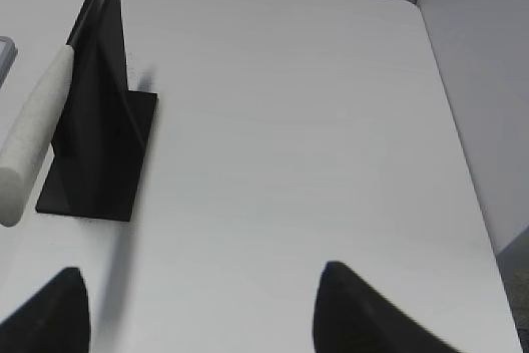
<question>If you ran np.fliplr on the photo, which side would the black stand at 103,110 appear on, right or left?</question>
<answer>right</answer>
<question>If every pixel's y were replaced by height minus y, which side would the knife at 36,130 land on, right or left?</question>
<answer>left</answer>
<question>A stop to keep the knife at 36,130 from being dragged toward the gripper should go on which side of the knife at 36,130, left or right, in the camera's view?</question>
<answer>right</answer>
